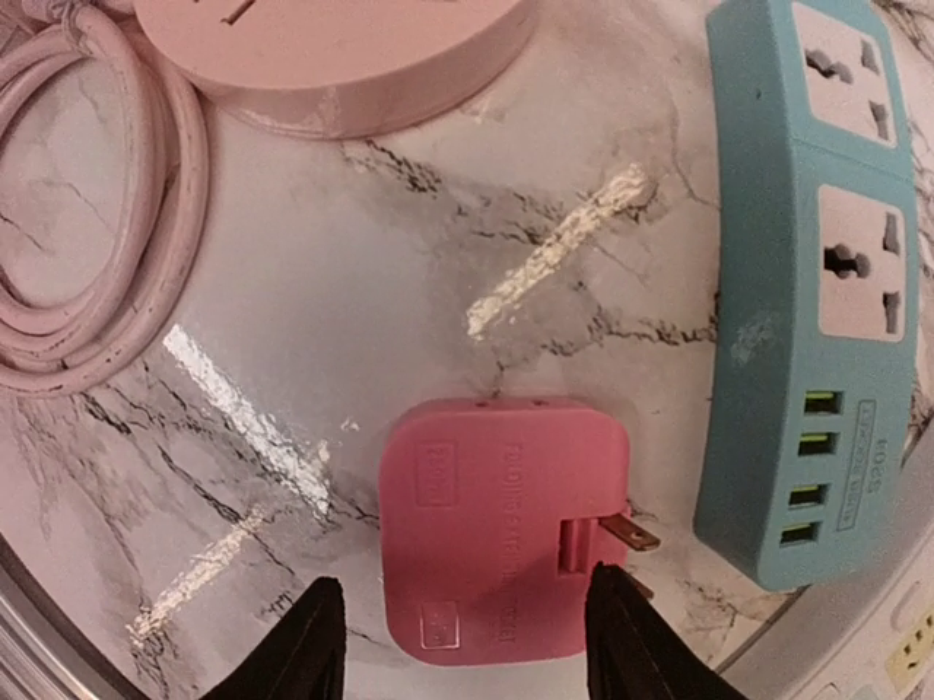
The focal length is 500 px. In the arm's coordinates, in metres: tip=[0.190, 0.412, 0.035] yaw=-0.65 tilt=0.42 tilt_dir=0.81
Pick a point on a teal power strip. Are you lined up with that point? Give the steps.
Teal power strip: at (810, 279)
Spot straight below the gripper: (458, 581)
Error right in the image ≈ 0.075 m
Error up in the image ≈ 0.065 m
Image right, in the arm's axes = (cos(yaw), sin(yaw)) = (cos(-0.65), sin(-0.65)) = (0.796, -0.605)
Image up, in the arm's axes = (-sin(yaw), cos(yaw)) = (0.605, 0.796)
Move = error right · image right + error up · image up = 0.075 · (0.796, -0.605) + 0.065 · (0.605, 0.796) = (0.099, 0.006) m
Goal = tip + move = (0.190, 0.412) + (0.099, 0.006) = (0.289, 0.418) m
Distance to move = √(0.099² + 0.006²) = 0.099 m
Lined up (within 0.02 m)? 0.099 ≥ 0.02, so no
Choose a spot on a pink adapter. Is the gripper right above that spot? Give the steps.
Pink adapter: at (504, 533)
Spot straight below the gripper: (458, 581)
Error right in the image ≈ 0.010 m
Error up in the image ≈ 0.012 m
Image right, in the arm's axes = (cos(yaw), sin(yaw)) = (cos(-0.65), sin(-0.65)) = (0.796, -0.605)
Image up, in the arm's axes = (-sin(yaw), cos(yaw)) = (0.605, 0.796)
Move = error right · image right + error up · image up = 0.010 · (0.796, -0.605) + 0.012 · (0.605, 0.796) = (0.015, 0.004) m
Goal = tip + move = (0.190, 0.412) + (0.015, 0.004) = (0.205, 0.416) m
Distance to move = √(0.015² + 0.004²) = 0.016 m
Lined up (within 0.02 m)? 0.016 < 0.02, so yes
